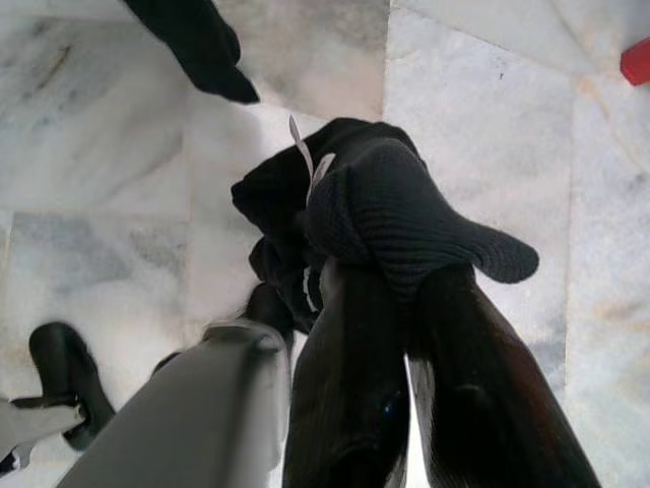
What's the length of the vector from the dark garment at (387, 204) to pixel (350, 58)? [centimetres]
Approximately 67.2 cm.
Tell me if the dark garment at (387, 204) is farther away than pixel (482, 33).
no
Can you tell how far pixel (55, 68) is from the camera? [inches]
The camera is 25.5 in from pixel (55, 68).
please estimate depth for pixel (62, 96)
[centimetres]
The depth is 64.6 cm.
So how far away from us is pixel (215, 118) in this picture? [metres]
It's 0.655 m away.
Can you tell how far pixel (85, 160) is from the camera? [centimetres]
Maybe 63.9 cm.
